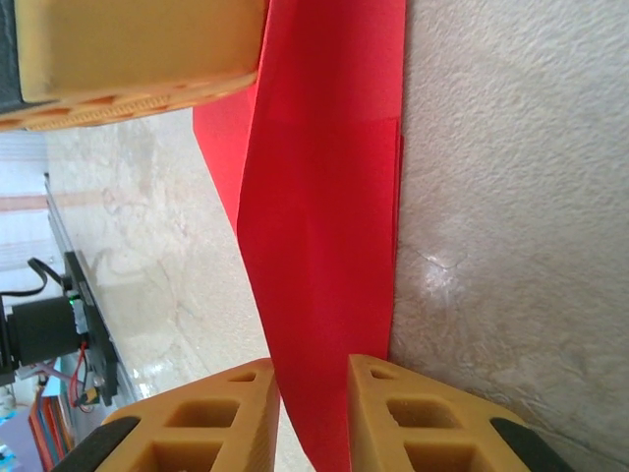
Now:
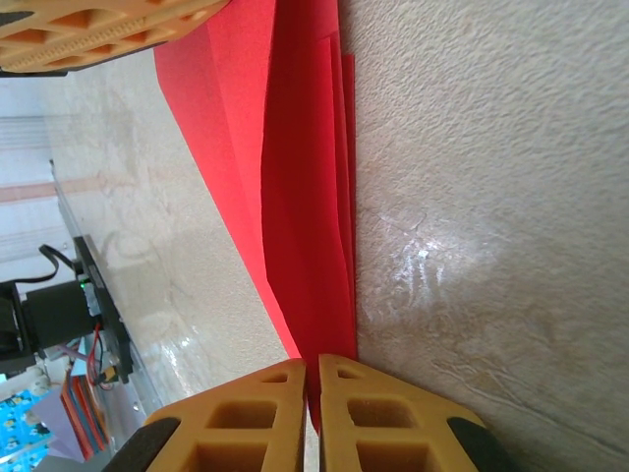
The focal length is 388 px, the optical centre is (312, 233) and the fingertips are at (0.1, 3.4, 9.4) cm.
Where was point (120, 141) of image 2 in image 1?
[135, 161]
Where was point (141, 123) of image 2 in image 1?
[163, 147]
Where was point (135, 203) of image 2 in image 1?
[145, 222]
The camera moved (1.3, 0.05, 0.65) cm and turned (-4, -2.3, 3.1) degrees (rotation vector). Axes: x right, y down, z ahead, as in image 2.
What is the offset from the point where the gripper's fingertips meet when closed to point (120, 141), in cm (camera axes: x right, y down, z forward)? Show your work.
Match in image 1: (135, 161)
Lens distortion: small
Corrected for the turn = (135, 161) rotated by (4, 2.3, -3.1) degrees = (147, 143)
Shift in x = 147 - 120 = 27 px
Pixels from centre = 147 - 312 = -165 px
Depth = (focal length * move right - pixels from centre * move ahead) / shift = (388 * 1.3 - (-165) * 0.65) / 27 = (504.4 - (-107.25)) / 27 = 611.65 / 27 = 22.7 cm
Right of the camera = (x - centre x) * depth / focal length = (120 - 312) * 22.7 / 388 = -11.2 cm
Down from the camera = (y - centre y) * depth / focal length = (141 - 233) * 22.7 / 388 = -5.4 cm
Offset = (right, down, depth) - fingertips = (-11.2, -5.4, 22.7) - (0.1, 3.4, 9.4) = (-11.3, -8.8, 13.3) cm
If I closed now, would that point be between the fingertips? no
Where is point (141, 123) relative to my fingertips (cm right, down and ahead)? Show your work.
Match in image 1: (163, 147)
Lens distortion: small
Corrected for the turn = (163, 147) rotated by (4, 2.3, -3.1) degrees = (173, 127)
Shift in x = 173 - 141 = 32 px
Pixels from centre = 173 - 312 = -139 px
Depth = (focal length * move right - pixels from centre * move ahead) / shift = (388 * 1.3 - (-139) * 0.65) / 32 = (504.4 - (-90.35)) / 32 = 594.75 / 32 = 18.6 cm
Right of the camera = (x - centre x) * depth / focal length = (141 - 312) * 18.6 / 388 = -8.2 cm
Down from the camera = (y - centre y) * depth / focal length = (123 - 233) * 18.6 / 388 = -5.3 cm
Offset = (right, down, depth) - fingertips = (-8.2, -5.3, 18.6) - (0.1, 3.4, 9.4) = (-8.3, -8.7, 9.2) cm
If I closed now, would that point be between the fingertips? no
